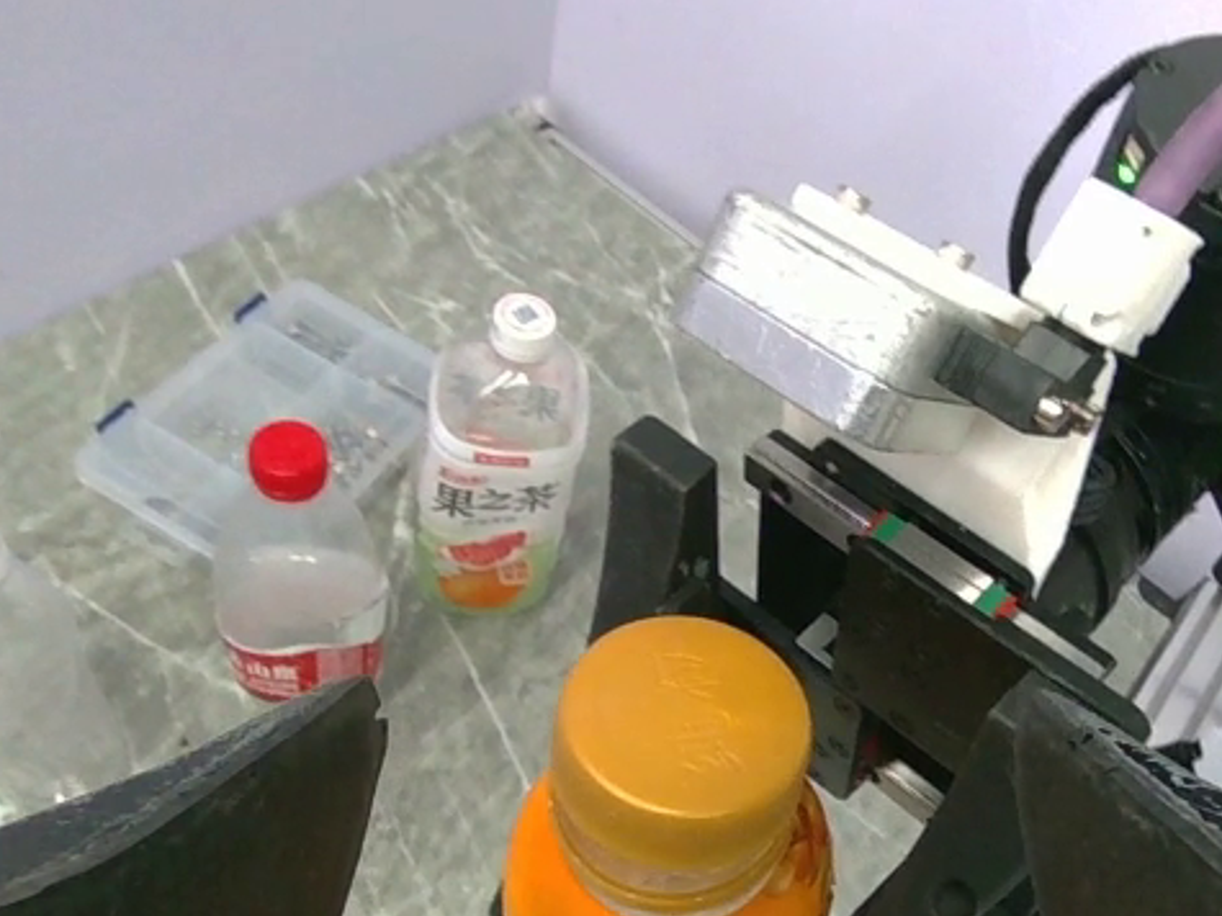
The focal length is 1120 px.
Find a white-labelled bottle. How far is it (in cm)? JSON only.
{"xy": [497, 464], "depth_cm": 56.0}
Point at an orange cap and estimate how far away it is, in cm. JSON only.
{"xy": [683, 732], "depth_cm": 16.6}
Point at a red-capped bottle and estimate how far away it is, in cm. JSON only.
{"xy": [297, 598], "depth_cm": 51.9}
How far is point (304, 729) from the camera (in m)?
0.12
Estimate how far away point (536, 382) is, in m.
0.55
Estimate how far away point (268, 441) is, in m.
0.45
